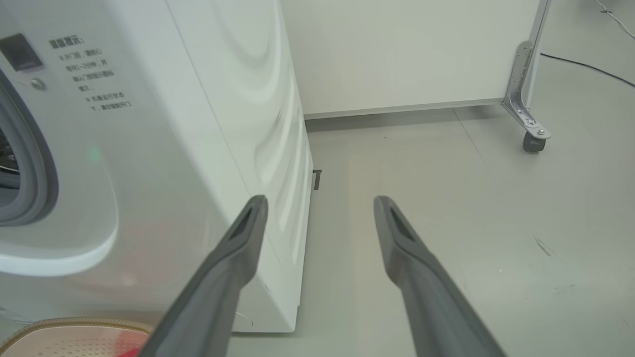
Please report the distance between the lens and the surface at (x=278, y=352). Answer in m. Roughly 0.446 m.
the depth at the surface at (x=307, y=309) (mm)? Close to 501 mm.
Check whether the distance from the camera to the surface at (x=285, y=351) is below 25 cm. no
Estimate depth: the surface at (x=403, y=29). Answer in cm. About 74.9 cm from the camera.
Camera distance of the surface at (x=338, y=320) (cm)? Approximately 47.7 cm.
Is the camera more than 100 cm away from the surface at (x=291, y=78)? no
